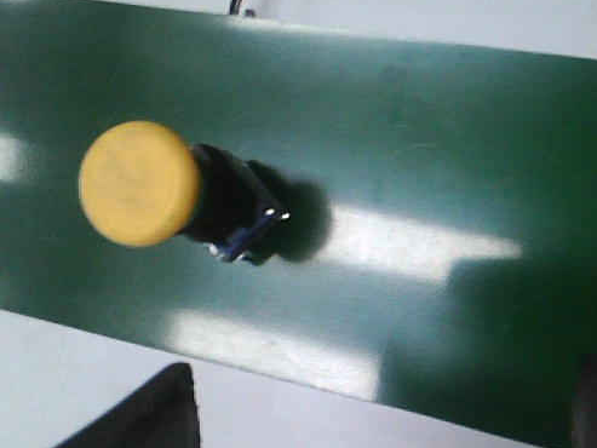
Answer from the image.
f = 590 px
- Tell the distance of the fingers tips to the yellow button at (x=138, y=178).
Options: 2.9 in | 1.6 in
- 2.9 in
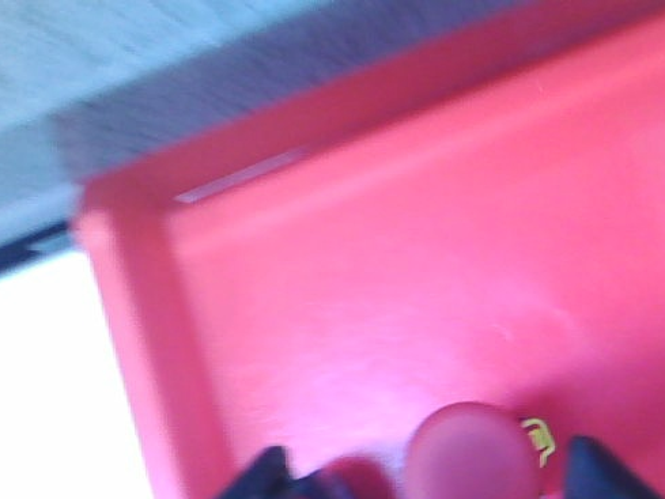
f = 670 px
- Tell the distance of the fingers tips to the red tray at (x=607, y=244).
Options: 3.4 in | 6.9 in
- 6.9 in
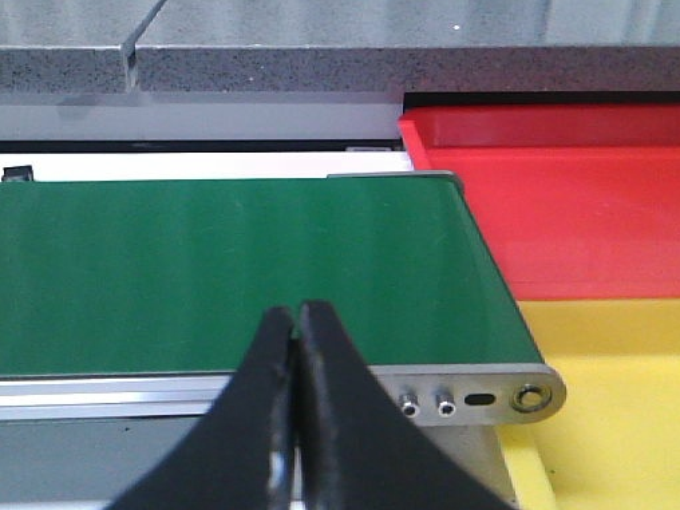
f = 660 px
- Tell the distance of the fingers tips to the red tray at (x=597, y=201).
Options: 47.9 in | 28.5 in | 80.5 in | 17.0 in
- 17.0 in
